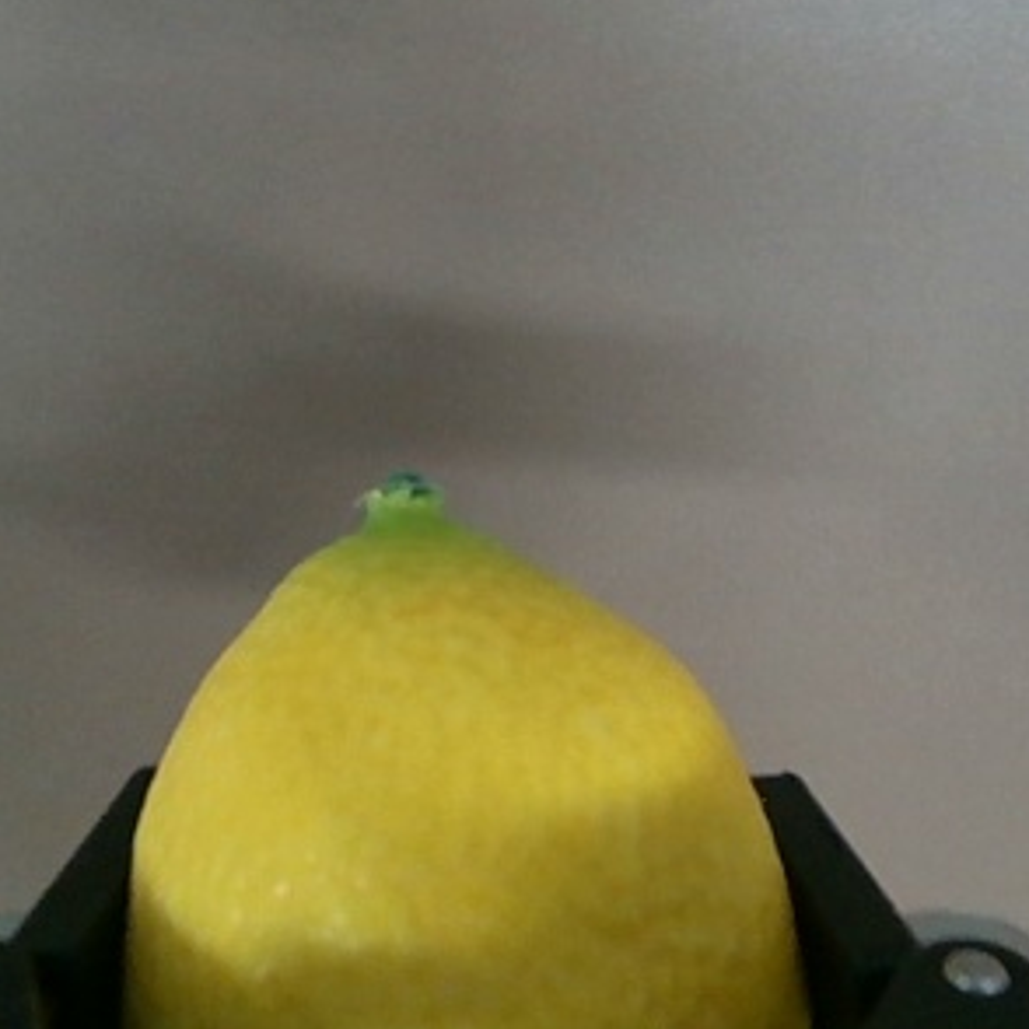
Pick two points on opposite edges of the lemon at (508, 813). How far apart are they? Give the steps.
Actual span ~ 5.9 cm
Endpoints: (145, 813), (761, 813)
Apparent span = 761 - 145 = 616 px
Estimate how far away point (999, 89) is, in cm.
27.0
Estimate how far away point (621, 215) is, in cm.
28.3
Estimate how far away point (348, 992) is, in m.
0.106
